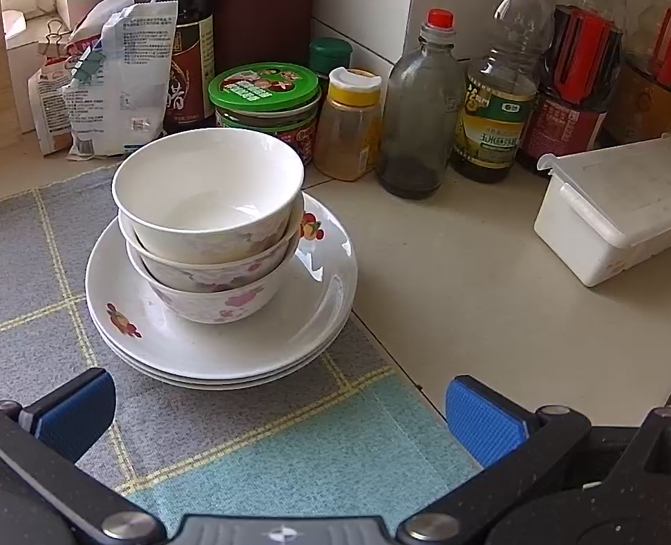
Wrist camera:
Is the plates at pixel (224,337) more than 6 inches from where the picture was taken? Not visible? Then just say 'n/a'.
yep
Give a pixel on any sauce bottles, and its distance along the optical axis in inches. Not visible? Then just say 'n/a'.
(494,88), 17.5 inches
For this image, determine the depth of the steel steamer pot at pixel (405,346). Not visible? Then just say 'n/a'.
n/a
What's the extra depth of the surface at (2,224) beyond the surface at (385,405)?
approx. 2.9 inches
